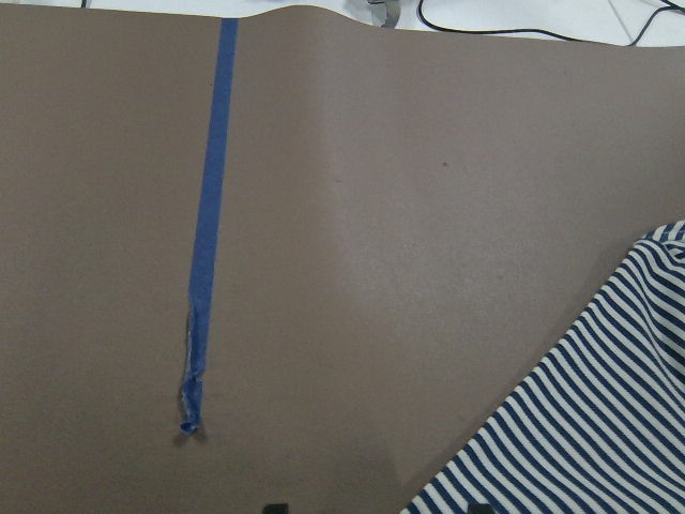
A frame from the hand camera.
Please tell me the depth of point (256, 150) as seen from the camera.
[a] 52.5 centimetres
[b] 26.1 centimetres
b
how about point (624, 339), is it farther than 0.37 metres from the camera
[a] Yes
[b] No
b
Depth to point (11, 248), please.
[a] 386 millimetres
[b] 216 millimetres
b
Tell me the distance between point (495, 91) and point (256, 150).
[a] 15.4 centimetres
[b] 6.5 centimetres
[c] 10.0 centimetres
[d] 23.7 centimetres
a
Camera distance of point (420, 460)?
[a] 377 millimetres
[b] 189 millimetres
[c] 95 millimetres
b
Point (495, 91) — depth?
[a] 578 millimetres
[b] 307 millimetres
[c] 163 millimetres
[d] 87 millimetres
b
